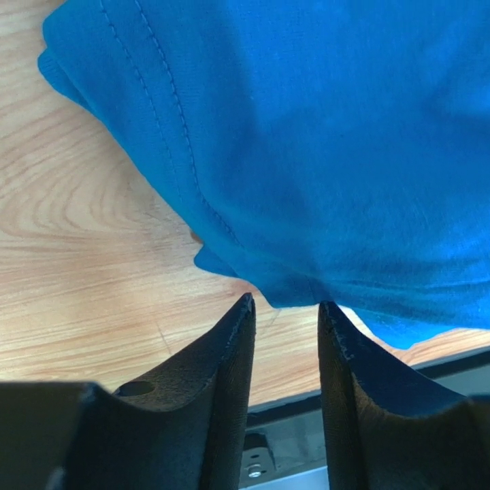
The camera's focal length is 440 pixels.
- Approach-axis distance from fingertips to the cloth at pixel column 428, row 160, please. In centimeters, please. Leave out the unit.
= 0.7
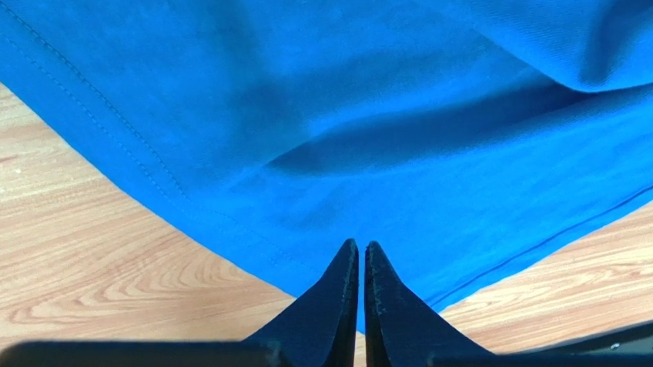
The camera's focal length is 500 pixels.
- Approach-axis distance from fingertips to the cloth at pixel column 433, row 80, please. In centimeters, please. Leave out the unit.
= 4.6
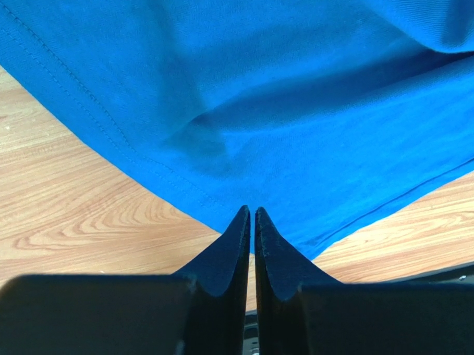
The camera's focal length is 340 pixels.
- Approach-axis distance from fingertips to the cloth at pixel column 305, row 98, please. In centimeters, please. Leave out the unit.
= 3.7
